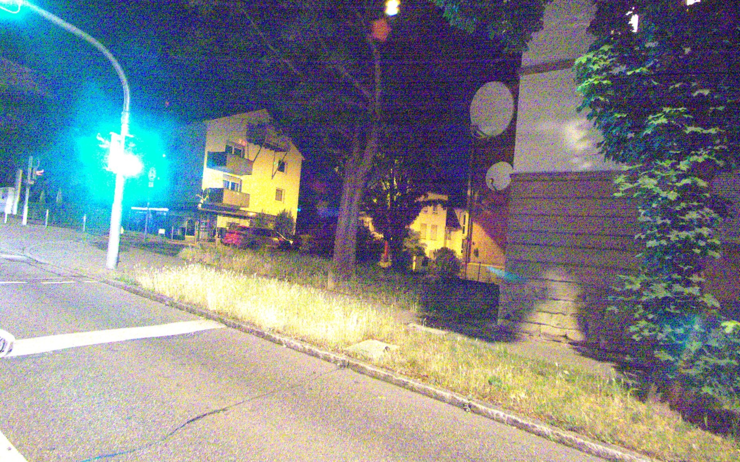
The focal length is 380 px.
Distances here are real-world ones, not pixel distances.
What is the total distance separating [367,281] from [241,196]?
22782 millimetres

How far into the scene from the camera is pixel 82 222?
2433cm

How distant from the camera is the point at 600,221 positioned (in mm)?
6540

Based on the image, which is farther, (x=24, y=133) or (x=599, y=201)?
(x=24, y=133)

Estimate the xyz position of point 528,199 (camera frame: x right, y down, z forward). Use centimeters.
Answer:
(296, -76, 717)

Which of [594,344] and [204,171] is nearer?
[594,344]

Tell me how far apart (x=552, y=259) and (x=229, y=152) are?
3395 centimetres

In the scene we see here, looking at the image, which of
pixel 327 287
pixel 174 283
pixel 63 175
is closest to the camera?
pixel 174 283

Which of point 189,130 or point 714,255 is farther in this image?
point 189,130

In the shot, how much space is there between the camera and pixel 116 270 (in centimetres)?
932

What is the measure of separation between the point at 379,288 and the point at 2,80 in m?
22.2

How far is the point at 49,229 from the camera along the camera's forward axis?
62.3ft

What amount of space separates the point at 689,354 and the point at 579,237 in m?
3.30

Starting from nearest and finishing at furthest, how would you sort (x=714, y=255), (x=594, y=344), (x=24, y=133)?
(x=714, y=255) < (x=594, y=344) < (x=24, y=133)

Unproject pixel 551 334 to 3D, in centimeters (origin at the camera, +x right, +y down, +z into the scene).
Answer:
(322, 162, 682)

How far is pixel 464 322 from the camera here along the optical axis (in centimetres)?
786

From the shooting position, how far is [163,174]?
31995mm

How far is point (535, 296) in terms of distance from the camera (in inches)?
274

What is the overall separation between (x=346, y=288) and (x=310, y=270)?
2.37 metres

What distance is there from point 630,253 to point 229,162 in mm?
28395

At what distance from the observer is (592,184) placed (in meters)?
6.65

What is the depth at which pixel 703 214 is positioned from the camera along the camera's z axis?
370 centimetres

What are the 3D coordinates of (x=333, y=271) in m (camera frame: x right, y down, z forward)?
(-1.17, 0.89, 11.81)
